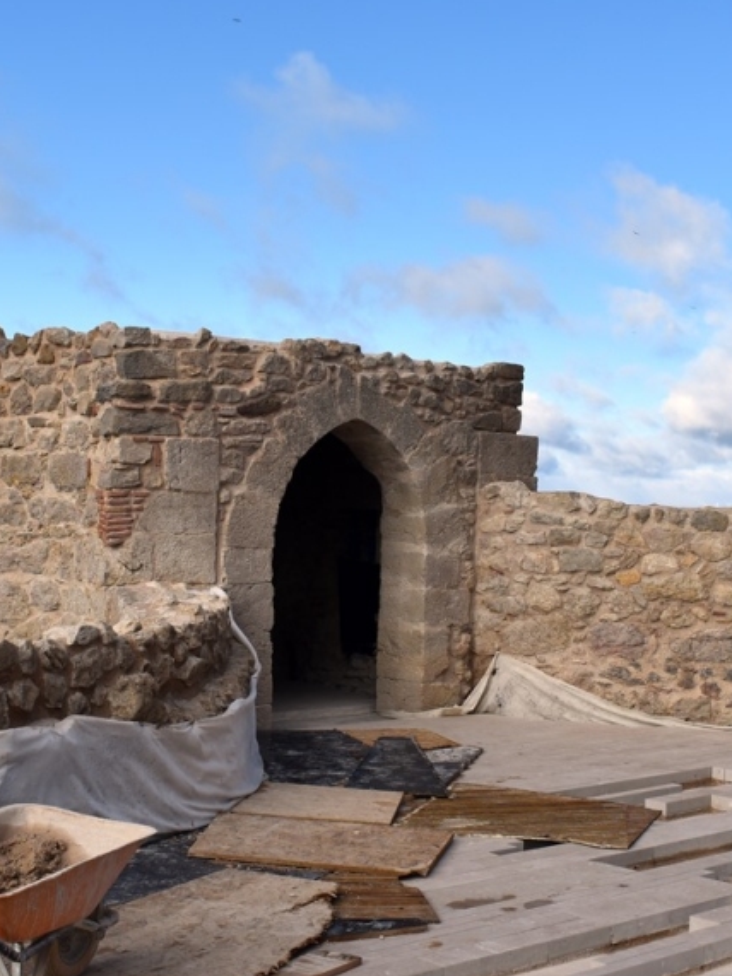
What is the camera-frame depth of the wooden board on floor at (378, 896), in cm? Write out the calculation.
Edge pixels: (333, 911), (439, 916)
Real span across the view ~ 36.0 cm
Span in the image = sqrt((439 - 333)**2 + (916 - 911)**2) = 106 px
Focal length ~ 1520 px
Depth = focal length * real span / span in the image = 1520 * 36.0 / 106 = 516.2 cm
